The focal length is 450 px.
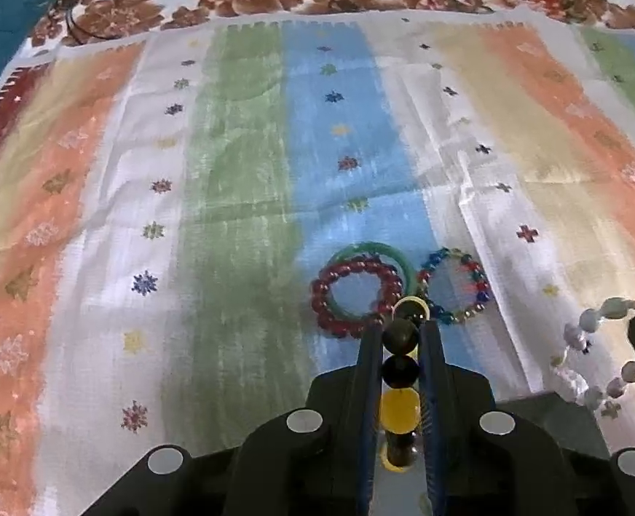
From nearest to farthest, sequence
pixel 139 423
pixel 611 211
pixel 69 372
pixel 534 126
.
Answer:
pixel 139 423 → pixel 69 372 → pixel 611 211 → pixel 534 126

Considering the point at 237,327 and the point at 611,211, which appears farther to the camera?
the point at 611,211

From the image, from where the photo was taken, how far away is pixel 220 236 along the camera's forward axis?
385mm

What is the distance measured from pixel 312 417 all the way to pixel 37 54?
842 millimetres

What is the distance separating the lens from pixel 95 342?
316 mm

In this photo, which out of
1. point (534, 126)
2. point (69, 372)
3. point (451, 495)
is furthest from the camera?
point (534, 126)

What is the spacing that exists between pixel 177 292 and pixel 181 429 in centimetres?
11.4

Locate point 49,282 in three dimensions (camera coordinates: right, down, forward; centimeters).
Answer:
(-24.3, 2.5, 35.1)

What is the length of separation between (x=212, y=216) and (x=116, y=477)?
0.24 meters

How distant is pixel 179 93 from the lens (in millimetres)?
515

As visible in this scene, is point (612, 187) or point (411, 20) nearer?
point (612, 187)

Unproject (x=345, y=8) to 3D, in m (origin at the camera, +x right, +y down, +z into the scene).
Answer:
(0.033, -0.413, 0.661)

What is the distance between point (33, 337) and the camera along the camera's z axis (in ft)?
1.04

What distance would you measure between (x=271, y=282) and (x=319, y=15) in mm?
501

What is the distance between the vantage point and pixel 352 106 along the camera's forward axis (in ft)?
1.60

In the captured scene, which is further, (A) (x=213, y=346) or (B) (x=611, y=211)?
(B) (x=611, y=211)

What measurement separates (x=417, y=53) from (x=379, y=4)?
0.18 m

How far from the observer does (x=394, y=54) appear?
1.829 feet

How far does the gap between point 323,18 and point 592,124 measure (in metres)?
0.44

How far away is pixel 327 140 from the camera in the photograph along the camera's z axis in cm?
45.6

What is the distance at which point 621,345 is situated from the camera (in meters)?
0.29

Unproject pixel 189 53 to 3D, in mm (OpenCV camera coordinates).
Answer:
(-193, -285, 577)

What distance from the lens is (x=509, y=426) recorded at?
2.83 inches
